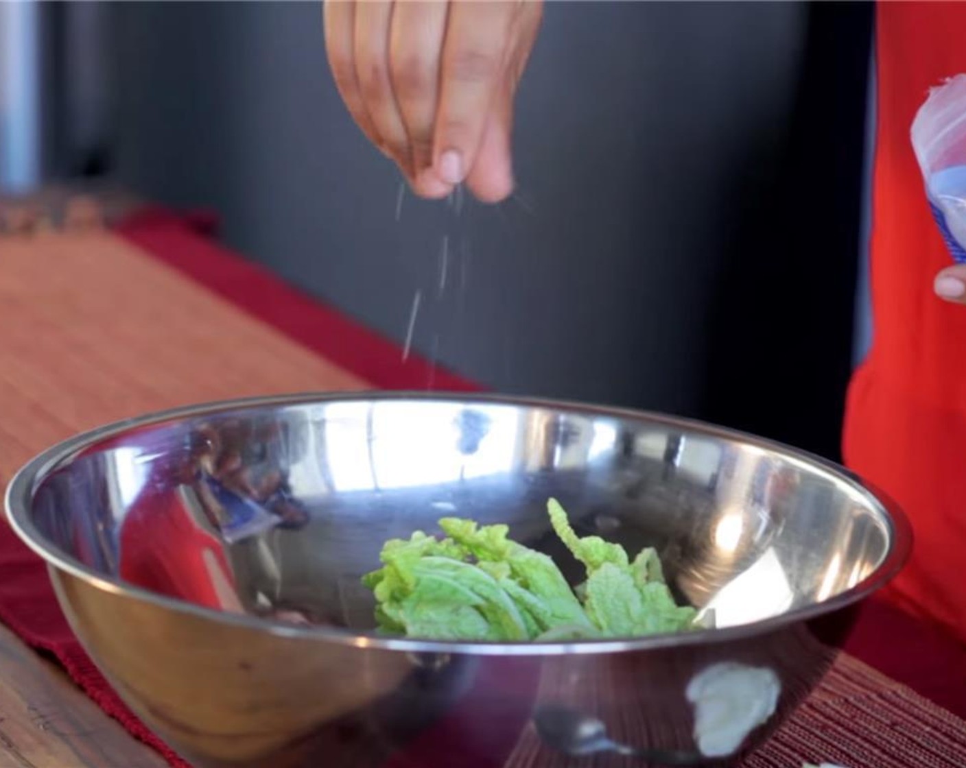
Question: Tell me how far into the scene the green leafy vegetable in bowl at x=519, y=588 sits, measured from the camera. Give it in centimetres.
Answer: 88.8

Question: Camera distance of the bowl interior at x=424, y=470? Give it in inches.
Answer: 39.2

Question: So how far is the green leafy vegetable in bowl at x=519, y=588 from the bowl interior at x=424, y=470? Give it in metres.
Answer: 0.119

